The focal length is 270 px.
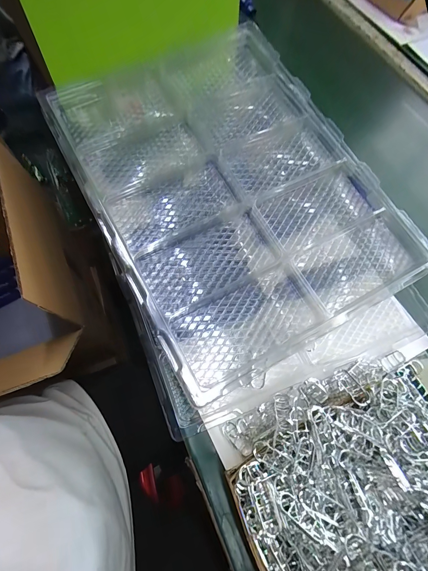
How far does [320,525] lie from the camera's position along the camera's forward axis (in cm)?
29.1

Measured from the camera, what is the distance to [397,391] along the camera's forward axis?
1.209 ft

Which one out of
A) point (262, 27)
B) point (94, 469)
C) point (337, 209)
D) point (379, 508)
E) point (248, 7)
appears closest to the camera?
point (379, 508)

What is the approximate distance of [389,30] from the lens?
0.713 meters

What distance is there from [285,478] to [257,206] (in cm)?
36.5

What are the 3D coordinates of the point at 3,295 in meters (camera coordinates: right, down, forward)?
(-0.575, 0.028, 0.698)

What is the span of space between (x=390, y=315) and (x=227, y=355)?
0.279 metres

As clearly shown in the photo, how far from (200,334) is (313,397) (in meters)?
0.175

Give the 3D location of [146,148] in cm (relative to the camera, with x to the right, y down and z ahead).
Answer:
(-11.5, -22.4, 45.4)

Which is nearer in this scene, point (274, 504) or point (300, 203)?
point (274, 504)

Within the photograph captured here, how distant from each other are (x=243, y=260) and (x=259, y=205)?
96 millimetres

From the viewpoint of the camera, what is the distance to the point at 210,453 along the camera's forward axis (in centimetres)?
35.6

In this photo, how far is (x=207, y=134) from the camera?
1.544 feet

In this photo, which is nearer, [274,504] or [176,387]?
[274,504]

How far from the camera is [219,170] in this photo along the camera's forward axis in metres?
0.452

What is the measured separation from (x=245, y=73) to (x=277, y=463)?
0.614 metres

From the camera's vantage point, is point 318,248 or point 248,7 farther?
point 248,7

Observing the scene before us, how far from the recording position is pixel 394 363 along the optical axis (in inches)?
16.98

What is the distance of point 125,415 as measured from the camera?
0.580 meters

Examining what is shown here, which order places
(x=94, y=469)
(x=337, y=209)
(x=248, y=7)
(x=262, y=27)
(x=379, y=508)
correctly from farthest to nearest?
(x=262, y=27), (x=248, y=7), (x=337, y=209), (x=94, y=469), (x=379, y=508)

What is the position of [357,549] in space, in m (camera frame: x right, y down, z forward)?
(0.141, 0.264, 0.276)

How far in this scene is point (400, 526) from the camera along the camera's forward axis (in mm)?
294

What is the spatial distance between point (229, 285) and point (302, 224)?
15.8 centimetres
